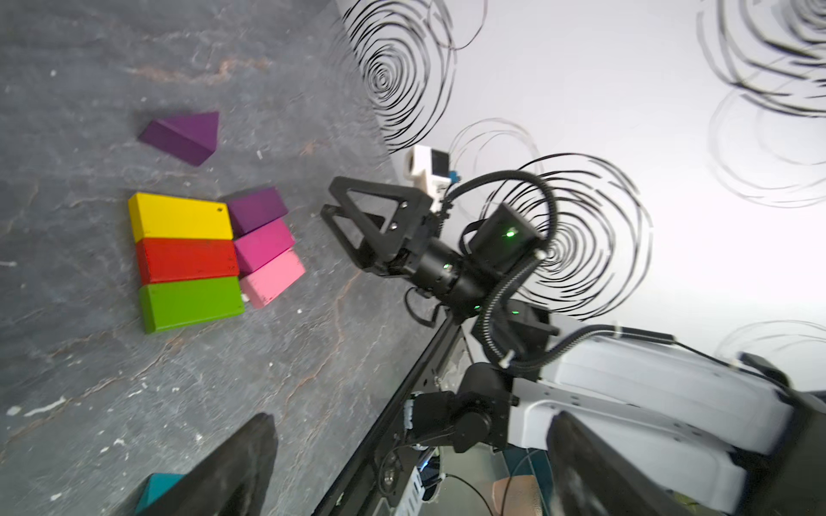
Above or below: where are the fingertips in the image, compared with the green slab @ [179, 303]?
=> Below.
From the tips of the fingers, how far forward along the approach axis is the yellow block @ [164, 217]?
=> 13.6 centimeters.
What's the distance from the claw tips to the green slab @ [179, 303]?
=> 19.3 centimeters.
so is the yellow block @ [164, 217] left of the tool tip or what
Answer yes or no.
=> Yes.
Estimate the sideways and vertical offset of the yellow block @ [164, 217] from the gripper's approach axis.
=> Left 17.6 centimeters, up 2.0 centimeters.
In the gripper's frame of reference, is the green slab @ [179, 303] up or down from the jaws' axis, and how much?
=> Down 2.7 centimeters.
